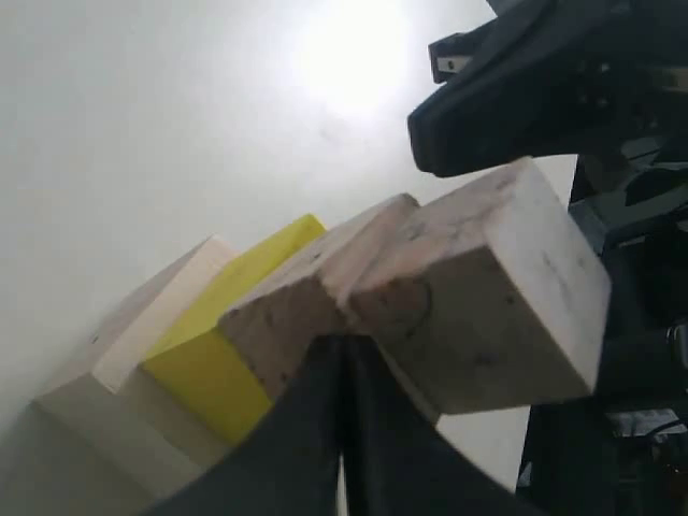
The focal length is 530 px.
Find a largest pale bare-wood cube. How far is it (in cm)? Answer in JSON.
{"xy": [484, 298], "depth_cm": 10.0}
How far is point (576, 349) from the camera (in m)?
0.104
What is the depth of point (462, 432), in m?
0.415
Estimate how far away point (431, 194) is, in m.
0.497
